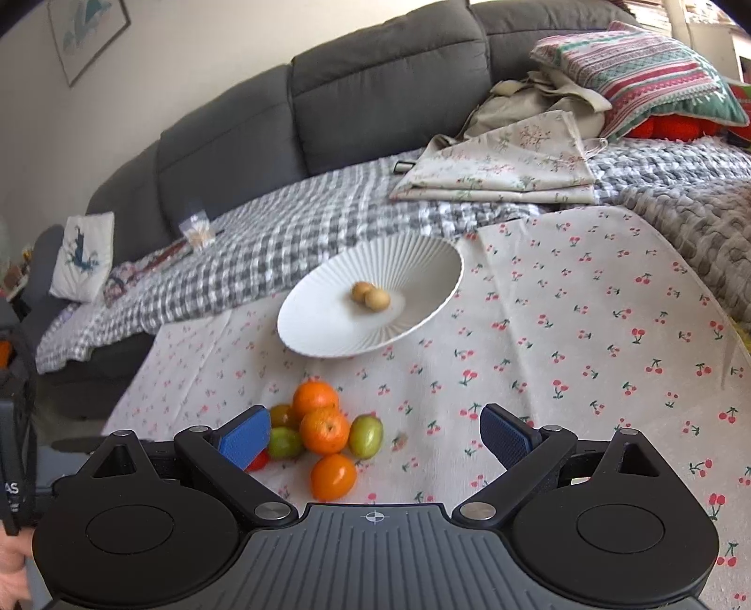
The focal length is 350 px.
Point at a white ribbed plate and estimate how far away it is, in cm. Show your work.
Location: (421, 270)
Endpoints: (283, 341), (457, 250)
Apparent span = √((457 − 283)² + (341 − 250)²) = 196 px
True span ≈ 21.2 cm
Distance = focal length × true span ÷ apparent span = 350 × 21.2 ÷ 196 = 37.9 cm
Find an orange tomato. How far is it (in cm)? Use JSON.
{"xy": [334, 473], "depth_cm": 23.3}
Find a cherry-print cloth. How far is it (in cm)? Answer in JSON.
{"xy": [577, 320], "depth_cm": 28.1}
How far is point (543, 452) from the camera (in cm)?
7.5
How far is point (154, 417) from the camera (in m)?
0.399
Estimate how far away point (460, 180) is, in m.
0.462
